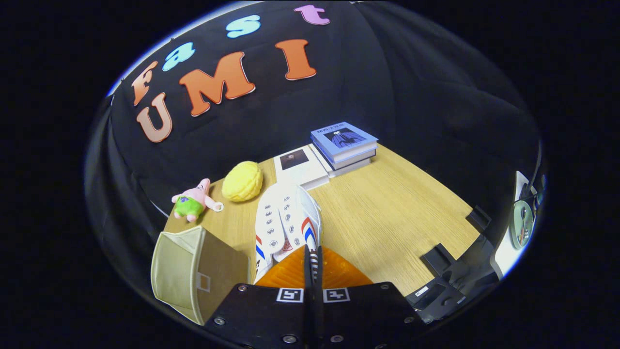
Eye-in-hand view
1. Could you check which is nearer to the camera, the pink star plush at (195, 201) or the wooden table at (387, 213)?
The wooden table sits closer.
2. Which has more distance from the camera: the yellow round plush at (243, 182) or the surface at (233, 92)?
The surface at (233, 92) is farther.
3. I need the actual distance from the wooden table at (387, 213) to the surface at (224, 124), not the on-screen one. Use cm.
My estimate is 79.6 cm.
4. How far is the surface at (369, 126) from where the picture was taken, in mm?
It's about 839 mm away.
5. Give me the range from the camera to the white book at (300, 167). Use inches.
21.3 in.
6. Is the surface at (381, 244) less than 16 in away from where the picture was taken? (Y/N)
Y
